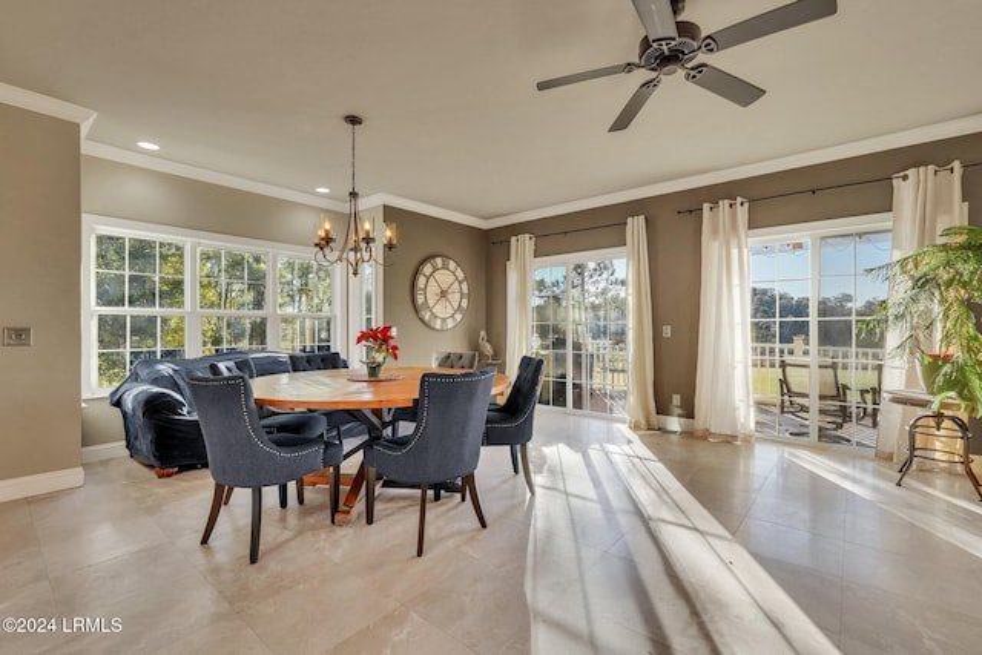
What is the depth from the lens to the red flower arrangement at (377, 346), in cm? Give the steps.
Edges: (355, 343), (398, 344)
Actual size parallel to the image plane ~ 29.7 cm
Apparent size = sqrt((398 - 355)**2 + (344 - 343)**2) = 43 px
Focal length ~ 450 px
Depth = focal length * actual size / apparent size = 450 * 29.7 / 43 = 310.8 cm
